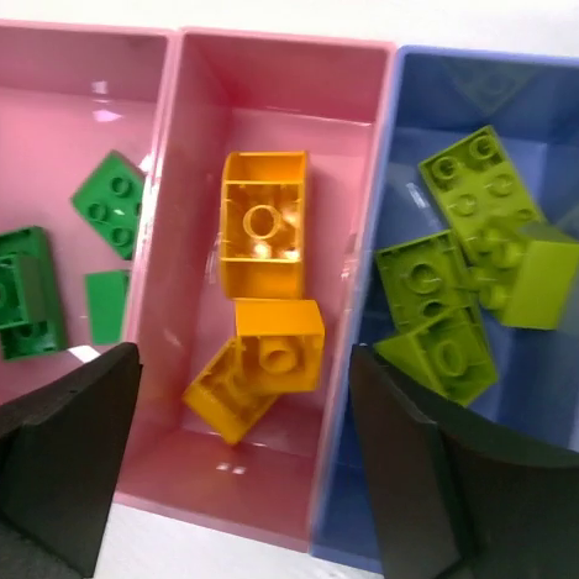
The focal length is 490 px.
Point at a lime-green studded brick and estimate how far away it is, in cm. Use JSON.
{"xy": [470, 178], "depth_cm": 19.5}
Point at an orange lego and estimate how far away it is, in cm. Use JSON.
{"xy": [263, 200], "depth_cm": 19.1}
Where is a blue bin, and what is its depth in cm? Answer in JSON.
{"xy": [564, 116], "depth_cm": 17.4}
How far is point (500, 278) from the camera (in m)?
0.172
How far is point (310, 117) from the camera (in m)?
0.224
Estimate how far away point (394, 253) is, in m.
0.203
